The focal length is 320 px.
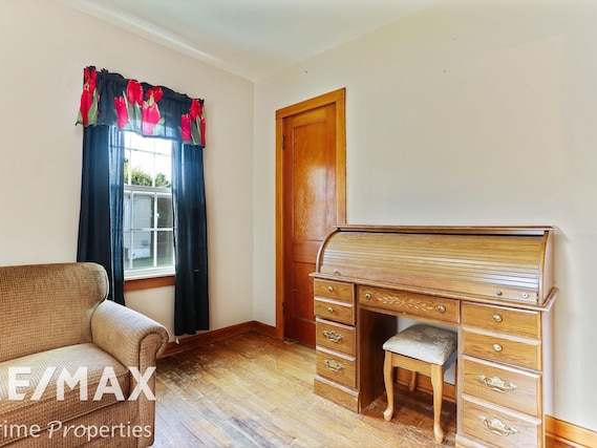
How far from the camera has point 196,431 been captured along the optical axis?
180 centimetres

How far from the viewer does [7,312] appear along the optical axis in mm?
1732

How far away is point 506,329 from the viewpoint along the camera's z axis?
1.47 meters

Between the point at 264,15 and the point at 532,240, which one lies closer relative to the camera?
the point at 532,240

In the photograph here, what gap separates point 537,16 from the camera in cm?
179

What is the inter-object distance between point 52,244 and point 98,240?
26cm

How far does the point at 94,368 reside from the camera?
4.97 feet

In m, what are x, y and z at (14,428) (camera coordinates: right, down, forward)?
(-1.12, 0.80, 1.26)

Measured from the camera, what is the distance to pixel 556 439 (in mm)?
1741

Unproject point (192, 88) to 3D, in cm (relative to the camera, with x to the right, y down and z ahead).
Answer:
(-97, -124, 293)

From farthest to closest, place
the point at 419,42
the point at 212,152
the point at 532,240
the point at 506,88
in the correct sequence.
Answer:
the point at 212,152
the point at 419,42
the point at 506,88
the point at 532,240

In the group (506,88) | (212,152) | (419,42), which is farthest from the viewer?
(212,152)

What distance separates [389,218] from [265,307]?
167 cm

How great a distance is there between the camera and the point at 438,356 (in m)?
1.73

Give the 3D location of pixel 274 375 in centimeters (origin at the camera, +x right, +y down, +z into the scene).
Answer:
(-18, 116, 246)

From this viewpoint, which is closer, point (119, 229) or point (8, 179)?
point (8, 179)

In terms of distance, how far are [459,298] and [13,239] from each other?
2.65 meters

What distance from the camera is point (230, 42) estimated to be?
2.69 metres

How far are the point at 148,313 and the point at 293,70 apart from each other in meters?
2.54

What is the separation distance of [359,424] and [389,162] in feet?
5.71

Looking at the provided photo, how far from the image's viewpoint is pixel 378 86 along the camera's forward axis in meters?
2.46

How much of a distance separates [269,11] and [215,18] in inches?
16.1

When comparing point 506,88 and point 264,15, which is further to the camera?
point 264,15
